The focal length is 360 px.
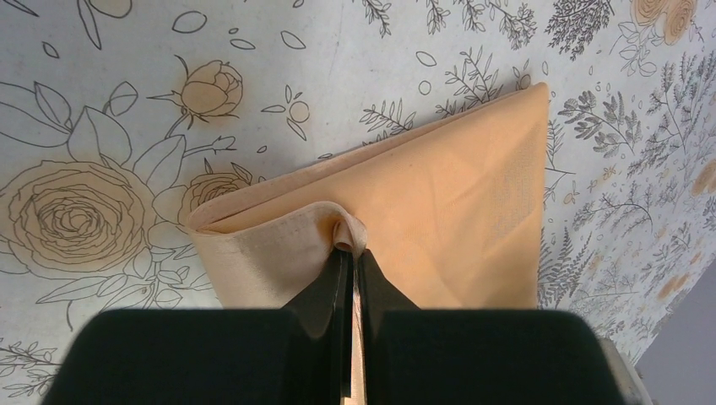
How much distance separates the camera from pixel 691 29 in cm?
23.0

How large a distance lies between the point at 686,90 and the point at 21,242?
38.4 cm

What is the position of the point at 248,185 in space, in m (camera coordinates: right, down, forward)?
(-0.040, -0.008, 0.132)

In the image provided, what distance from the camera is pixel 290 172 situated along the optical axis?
0.451 feet

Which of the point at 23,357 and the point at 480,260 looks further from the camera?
the point at 480,260

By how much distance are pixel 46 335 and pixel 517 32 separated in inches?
8.56

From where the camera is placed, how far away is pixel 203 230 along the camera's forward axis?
12.4cm

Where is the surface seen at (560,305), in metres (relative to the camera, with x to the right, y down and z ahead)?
(0.178, 0.088, 0.320)

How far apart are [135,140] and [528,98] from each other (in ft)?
0.548

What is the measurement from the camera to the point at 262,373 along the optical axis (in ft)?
0.102

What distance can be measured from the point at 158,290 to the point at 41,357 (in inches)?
1.62

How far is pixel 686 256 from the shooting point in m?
0.445

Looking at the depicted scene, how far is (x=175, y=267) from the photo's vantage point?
13.2 cm

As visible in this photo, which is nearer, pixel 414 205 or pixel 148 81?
pixel 148 81

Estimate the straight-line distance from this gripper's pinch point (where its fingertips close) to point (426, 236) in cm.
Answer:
4.8

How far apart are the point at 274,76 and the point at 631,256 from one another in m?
0.389

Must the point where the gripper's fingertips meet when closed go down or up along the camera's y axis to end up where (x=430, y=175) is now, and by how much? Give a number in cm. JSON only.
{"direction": "up", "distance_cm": 3.3}

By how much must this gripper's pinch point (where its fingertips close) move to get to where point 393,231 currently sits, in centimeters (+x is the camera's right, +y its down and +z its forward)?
(1.8, -0.7, 1.7)

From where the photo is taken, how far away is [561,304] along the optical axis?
0.320 meters

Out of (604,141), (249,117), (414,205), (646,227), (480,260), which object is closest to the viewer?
(249,117)

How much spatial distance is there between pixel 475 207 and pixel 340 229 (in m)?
0.088

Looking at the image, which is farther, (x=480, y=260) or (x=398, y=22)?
(x=480, y=260)

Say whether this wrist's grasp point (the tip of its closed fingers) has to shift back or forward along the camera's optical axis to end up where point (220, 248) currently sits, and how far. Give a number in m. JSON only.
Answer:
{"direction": "back", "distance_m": 0.026}

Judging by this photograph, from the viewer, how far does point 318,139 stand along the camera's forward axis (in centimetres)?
13.8

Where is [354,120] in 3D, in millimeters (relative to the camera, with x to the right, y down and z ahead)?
(-2, -33, 141)

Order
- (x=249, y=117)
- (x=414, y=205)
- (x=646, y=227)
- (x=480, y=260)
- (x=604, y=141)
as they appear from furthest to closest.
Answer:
(x=646, y=227) > (x=604, y=141) > (x=480, y=260) > (x=414, y=205) > (x=249, y=117)

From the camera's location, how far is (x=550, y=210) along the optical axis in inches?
9.51
